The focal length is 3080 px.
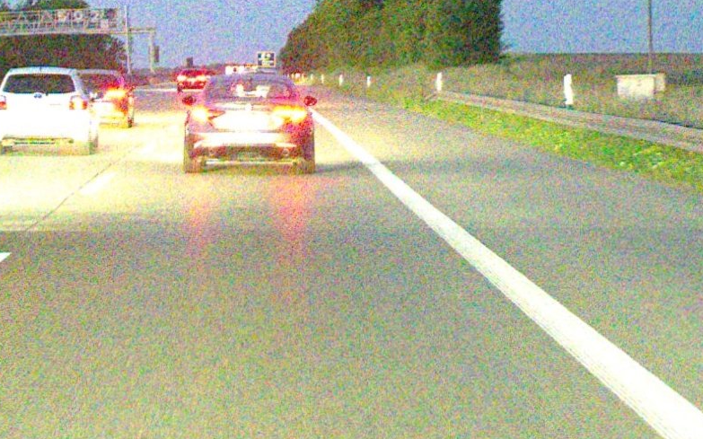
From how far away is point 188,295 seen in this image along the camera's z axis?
20.2m

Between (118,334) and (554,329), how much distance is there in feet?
8.33

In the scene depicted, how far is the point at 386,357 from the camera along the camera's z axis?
53.5 feet

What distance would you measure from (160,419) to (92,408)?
1.79ft

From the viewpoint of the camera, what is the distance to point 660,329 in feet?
59.2

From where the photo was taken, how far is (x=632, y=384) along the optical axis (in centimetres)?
1490

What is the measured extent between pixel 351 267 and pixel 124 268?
173cm

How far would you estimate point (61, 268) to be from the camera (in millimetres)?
22992

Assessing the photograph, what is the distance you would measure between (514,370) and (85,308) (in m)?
4.20

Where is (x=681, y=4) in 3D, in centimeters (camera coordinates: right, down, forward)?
(730, -472, 6822)

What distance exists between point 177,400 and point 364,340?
3268 millimetres

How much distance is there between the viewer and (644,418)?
13468mm

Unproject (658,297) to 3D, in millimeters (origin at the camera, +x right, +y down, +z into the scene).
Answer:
(2052, 518, 20646)

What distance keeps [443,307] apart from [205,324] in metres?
1.96

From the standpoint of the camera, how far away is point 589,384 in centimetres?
1494

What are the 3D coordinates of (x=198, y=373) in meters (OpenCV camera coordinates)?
(-0.76, 0.76, 15.33)

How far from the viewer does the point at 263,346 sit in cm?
1670

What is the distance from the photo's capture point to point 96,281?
71.4 feet
